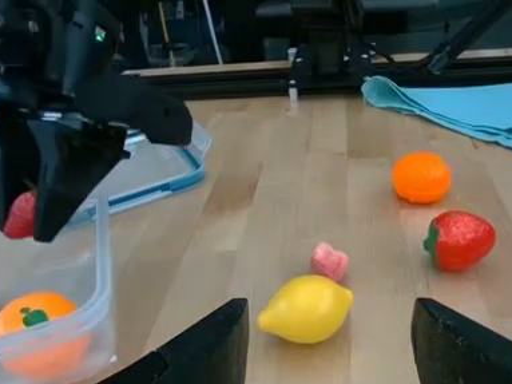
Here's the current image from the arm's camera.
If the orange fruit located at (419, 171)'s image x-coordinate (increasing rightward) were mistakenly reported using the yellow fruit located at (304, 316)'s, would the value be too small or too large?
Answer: Too small.
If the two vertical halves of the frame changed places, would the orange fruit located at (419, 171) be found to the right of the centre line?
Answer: No.
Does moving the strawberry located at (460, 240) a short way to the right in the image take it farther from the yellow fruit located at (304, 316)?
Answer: Yes.
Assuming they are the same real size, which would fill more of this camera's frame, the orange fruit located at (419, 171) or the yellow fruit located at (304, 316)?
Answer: The yellow fruit.
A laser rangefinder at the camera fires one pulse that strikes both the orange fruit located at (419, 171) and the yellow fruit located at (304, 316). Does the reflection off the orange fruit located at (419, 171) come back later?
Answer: Yes.
